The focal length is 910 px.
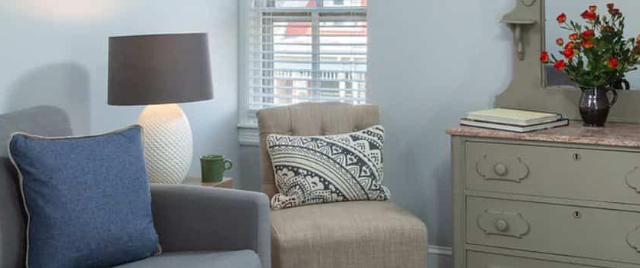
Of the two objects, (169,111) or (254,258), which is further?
(169,111)

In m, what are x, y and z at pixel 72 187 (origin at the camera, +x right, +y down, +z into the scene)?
(-0.67, 0.14, 2.45)

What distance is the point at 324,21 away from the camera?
14.2 feet

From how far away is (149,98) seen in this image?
3131 mm

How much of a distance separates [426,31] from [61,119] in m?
1.68

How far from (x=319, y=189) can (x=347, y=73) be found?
2.99ft

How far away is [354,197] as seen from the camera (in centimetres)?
360

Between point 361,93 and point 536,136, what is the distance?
1.27 m

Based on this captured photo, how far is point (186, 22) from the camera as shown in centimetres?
403

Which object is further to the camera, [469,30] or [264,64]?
[264,64]

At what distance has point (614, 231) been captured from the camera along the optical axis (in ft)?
10.00

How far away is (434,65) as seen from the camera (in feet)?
12.8

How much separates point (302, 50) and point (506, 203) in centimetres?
151

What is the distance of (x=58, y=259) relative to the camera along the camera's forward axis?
2.40 m

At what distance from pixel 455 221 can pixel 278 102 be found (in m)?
1.39

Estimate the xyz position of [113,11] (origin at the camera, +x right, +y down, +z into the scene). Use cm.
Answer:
(-81, -48, 356)

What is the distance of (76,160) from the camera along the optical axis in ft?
8.16

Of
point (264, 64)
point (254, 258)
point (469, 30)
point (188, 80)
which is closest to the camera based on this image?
point (254, 258)

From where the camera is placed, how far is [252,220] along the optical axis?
2699 mm

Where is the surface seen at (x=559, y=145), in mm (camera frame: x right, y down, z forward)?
(818, 41, 3126)

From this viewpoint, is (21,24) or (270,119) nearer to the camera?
(21,24)

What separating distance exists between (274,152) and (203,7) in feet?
3.08

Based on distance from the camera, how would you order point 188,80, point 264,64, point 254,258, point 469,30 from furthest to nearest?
1. point 264,64
2. point 469,30
3. point 188,80
4. point 254,258
